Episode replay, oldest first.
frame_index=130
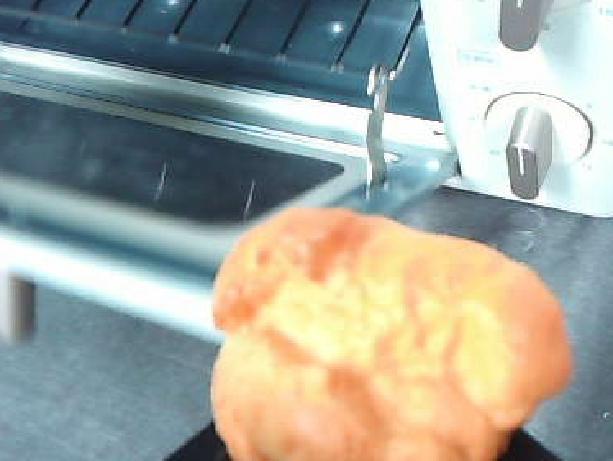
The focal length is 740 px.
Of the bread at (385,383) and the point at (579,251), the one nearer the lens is the bread at (385,383).
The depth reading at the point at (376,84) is 28.8 cm.
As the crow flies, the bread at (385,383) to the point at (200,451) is 3.1 cm.
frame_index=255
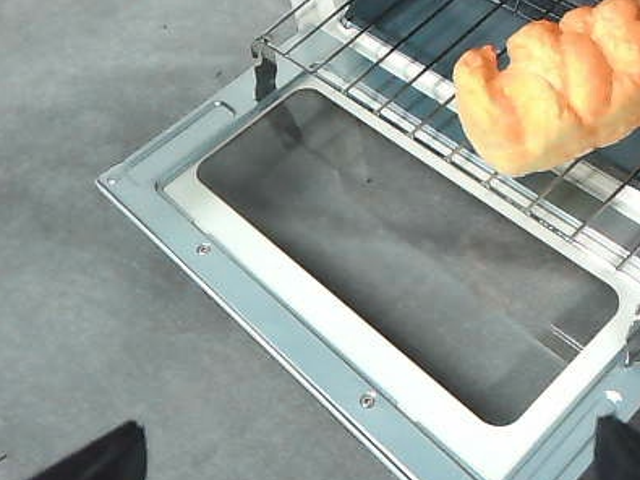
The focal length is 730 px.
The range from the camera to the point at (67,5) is 58.4 cm.
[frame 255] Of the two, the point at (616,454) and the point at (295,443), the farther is the point at (295,443).
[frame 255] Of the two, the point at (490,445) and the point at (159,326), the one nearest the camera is the point at (490,445).
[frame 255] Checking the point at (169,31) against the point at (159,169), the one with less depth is the point at (159,169).
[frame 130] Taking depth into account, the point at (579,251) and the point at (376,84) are 11.2 cm apart.
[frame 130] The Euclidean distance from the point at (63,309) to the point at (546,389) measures 31.0 cm.
